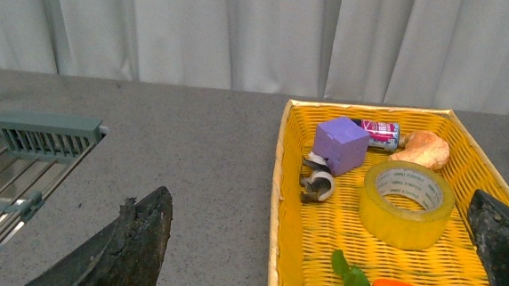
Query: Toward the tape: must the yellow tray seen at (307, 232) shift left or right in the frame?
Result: right
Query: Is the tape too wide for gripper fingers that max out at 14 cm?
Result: no
